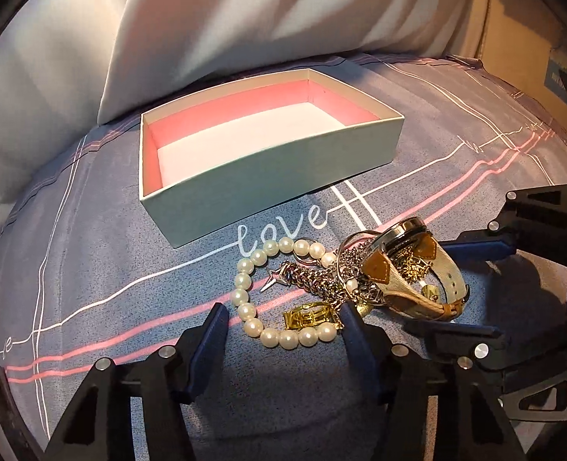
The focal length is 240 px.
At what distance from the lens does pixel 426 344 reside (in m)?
0.101

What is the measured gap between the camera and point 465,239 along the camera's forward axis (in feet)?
0.363

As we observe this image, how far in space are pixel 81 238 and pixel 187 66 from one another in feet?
0.879

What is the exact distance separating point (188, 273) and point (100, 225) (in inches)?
4.84

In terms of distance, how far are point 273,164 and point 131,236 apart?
12.3 centimetres

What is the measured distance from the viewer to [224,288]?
0.131 m

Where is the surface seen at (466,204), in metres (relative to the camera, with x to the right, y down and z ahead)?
(0.155, -0.025, 0.155)

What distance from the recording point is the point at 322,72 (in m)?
0.326

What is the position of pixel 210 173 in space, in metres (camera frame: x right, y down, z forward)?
(-0.040, -0.031, 0.121)

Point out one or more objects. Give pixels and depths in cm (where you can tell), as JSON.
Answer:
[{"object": "blue-grey bedsheet", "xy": [92, 255], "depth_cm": 15.2}, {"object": "white pillow", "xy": [207, 28]}, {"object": "open box", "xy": [269, 175], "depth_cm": 14.4}]

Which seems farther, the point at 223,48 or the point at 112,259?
the point at 223,48

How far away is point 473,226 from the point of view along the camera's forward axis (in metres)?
0.143

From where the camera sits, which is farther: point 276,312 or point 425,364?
point 276,312

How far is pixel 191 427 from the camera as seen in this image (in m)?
0.080

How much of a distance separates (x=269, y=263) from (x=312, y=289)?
30 mm

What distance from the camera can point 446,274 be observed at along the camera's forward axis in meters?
0.116

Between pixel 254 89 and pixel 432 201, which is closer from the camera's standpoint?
pixel 432 201

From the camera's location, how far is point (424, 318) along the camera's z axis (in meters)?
0.100
